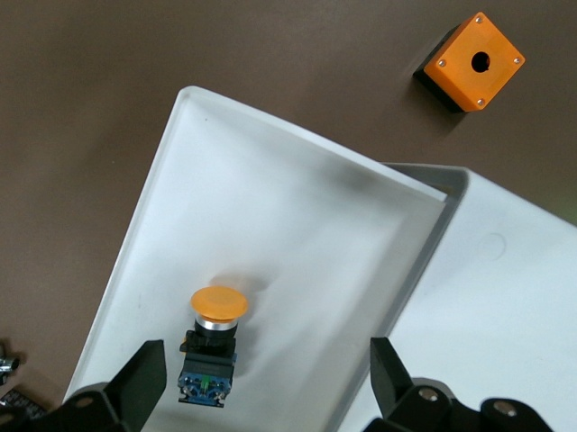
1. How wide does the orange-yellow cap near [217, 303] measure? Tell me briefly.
Something like 0.036 meters.
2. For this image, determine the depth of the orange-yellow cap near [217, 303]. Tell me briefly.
Maybe 0.229 meters.
